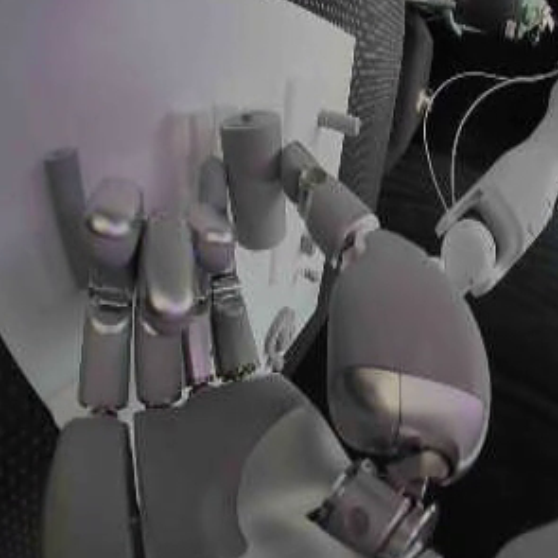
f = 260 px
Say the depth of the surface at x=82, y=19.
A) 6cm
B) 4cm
A
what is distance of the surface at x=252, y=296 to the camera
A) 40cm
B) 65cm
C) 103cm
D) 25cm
D
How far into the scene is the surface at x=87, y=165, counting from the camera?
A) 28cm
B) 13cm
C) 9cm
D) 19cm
C
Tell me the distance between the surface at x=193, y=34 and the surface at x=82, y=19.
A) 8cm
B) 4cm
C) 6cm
C
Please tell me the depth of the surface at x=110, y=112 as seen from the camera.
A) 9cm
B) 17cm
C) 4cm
A
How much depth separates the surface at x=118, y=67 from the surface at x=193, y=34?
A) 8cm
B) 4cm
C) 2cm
C
